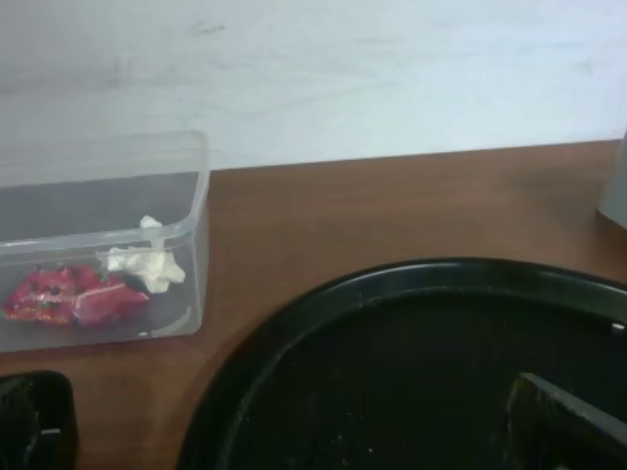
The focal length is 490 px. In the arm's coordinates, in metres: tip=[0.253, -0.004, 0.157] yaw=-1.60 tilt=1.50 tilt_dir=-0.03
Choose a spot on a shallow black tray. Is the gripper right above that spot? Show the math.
Shallow black tray: at (356, 399)
Where the gripper would land: below the picture
Gap right in the picture ≈ 0.040 m
Gap up in the picture ≈ 0.139 m
Picture right, in the arm's axes = (cos(yaw), sin(yaw)) = (cos(-1.60), sin(-1.60)) = (-0.029, -1.000)
Picture up, in the arm's axes = (-sin(yaw), cos(yaw)) = (1.000, -0.029)
Move = gap right × picture right + gap up × picture up = 0.040 × (-0.029, -1.000) + 0.139 × (1.000, -0.029) = (0.138, -0.044) m
New position = tip + move = (0.253, -0.004) + (0.138, -0.044) = (0.391, -0.048) m
Distance to move = √(0.138² + (-0.044)²) = 0.145 m
Lined up (within 0.02 m)? 0.145 ≥ 0.02, so no
